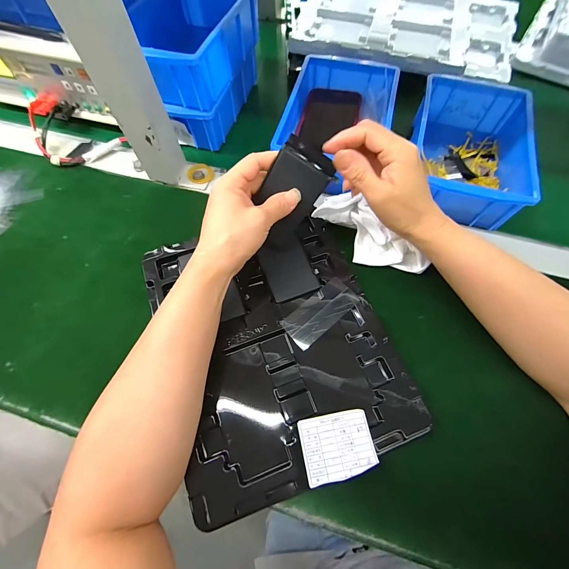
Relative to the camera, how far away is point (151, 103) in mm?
314

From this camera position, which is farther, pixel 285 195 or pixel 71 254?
pixel 71 254

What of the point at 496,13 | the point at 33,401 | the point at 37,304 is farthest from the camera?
the point at 496,13

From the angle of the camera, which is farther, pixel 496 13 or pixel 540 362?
pixel 496 13

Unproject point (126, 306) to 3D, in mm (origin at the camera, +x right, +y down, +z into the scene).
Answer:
(-178, 25, 327)

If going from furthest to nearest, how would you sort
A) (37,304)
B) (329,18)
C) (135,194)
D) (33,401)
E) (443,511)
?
(329,18), (135,194), (37,304), (33,401), (443,511)

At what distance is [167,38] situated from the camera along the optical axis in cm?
45.6

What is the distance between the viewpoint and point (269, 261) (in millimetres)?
339

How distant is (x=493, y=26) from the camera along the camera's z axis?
0.588m

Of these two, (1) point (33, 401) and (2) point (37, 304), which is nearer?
(1) point (33, 401)

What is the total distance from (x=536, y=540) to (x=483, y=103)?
0.502m

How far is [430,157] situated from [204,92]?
31.4cm

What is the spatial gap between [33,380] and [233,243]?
0.246m

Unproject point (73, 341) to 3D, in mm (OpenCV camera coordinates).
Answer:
(-223, 61, 307)

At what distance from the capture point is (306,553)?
0.385 meters

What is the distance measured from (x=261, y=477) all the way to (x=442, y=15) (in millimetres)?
779

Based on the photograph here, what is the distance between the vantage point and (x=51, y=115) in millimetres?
414

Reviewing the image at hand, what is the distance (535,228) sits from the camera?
3.028 feet

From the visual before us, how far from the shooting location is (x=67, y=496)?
0.649 feet

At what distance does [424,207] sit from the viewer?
26.4 cm

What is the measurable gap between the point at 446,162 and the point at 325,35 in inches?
12.95

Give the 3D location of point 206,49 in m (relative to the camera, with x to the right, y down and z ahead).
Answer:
(-0.086, -0.259, 0.320)

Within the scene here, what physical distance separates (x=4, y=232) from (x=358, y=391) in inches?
18.27
